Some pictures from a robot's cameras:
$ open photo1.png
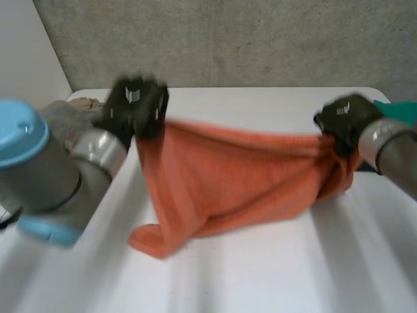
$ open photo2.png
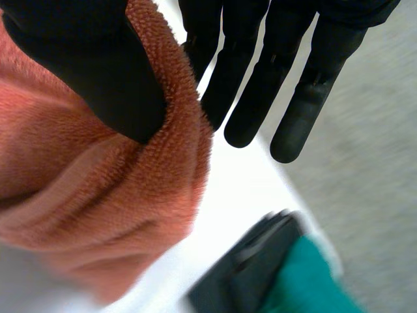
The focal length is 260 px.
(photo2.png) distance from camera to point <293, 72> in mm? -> The z-distance from the camera to point <293, 72> is 597 mm.
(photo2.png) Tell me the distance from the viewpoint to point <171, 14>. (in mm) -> The distance from the camera to point <171, 14> is 658 mm.
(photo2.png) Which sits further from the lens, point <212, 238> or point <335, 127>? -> Of point <335, 127> and point <212, 238>, the camera is farther from point <335, 127>.
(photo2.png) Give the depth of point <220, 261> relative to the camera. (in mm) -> The z-distance from the camera to point <220, 261> is 337 mm.
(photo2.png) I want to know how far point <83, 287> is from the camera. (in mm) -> The estimated depth of point <83, 287> from the camera is 216 mm.
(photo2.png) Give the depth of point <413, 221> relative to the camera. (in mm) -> Point <413, 221> sits 546 mm from the camera.
